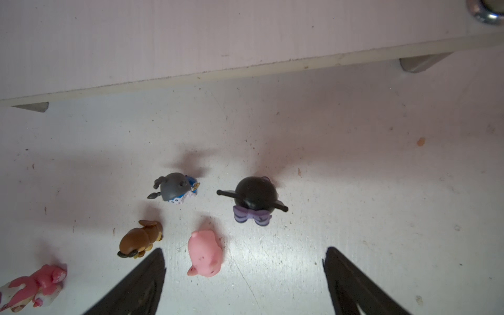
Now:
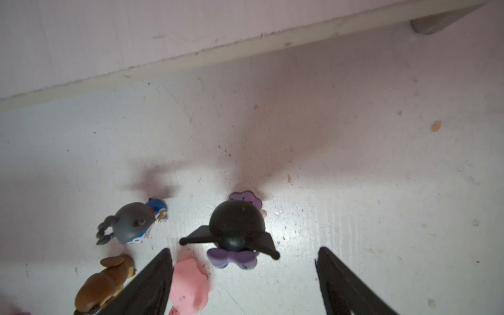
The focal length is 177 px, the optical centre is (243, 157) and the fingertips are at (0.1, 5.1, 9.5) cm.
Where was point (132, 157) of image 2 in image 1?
[177, 142]
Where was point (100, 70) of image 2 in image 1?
[183, 71]
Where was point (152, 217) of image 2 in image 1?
[189, 186]
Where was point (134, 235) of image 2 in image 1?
[175, 195]
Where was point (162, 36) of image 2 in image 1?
[227, 55]
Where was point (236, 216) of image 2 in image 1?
[257, 185]
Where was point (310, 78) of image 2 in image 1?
[321, 96]
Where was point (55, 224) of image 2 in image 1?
[106, 189]
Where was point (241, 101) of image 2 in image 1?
[267, 108]
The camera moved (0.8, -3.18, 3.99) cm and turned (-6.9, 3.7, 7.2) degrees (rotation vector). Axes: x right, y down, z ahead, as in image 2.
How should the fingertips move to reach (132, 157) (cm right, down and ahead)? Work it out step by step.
Match in image 1: (177, 142)
Lens distortion: small
With the camera's turn undone = (177, 142) rotated by (6.9, -3.7, -7.2) degrees = (160, 129)
Disparity in x = 160 - 132 = 28 px
Pixels from centre = 160 - 243 = -83 px
Depth = (focal length × move right - pixels from centre × move ahead) / disparity = (177 × 0.8 - (-83) × 3.99) / 28 = (141.6 - (-331.17)) / 28 = 472.77 / 28 = 16.9 cm
Right of the camera = (x - centre x) × depth / focal length = (132 - 243) × 16.9 / 177 = -10.6 cm
Down from the camera = (y - centre y) × depth / focal length = (157 - 157) × 16.9 / 177 = 0.0 cm
From the fingertips = (right, down, depth) - fingertips = (-10.6, 0.0, 16.9) - (0.1, 5.1, 9.5) = (-10.7, -5.1, 7.4) cm
Would the fingertips close on that exact spot? no
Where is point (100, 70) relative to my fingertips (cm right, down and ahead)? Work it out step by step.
Match in image 1: (183, 71)
Lens distortion: small
With the camera's turn undone = (183, 71) rotated by (6.9, -3.7, -7.2) degrees = (152, 50)
Disparity in x = 152 - 100 = 52 px
Pixels from centre = 152 - 243 = -91 px
Depth = (focal length × move right - pixels from centre × move ahead) / disparity = (177 × 0.8 - (-91) × 3.99) / 52 = (141.6 - (-363.09)) / 52 = 504.69 / 52 = 9.7 cm
Right of the camera ≈ -7.9 cm
Down from the camera ≈ -4.4 cm
From the fingertips = (right, down, depth) - fingertips = (-7.9, -4.4, 9.7) - (0.1, 5.1, 9.5) = (-8.0, -9.5, 0.2) cm
Would the fingertips close on that exact spot? no
